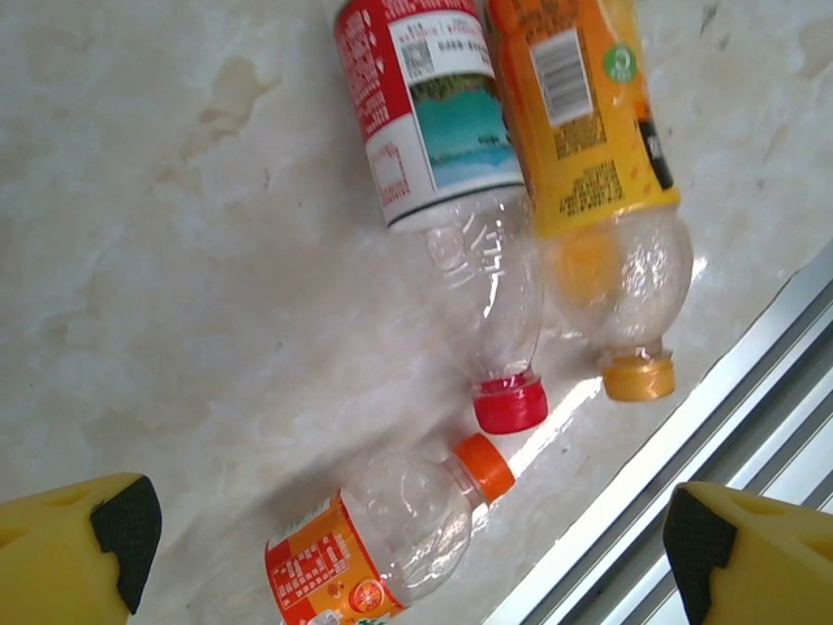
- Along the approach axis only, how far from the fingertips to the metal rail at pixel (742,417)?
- 5.9 in
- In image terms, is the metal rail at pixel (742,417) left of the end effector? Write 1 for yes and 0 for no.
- 0
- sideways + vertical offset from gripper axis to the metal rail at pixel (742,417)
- 6.9 in to the right; 3.7 in down
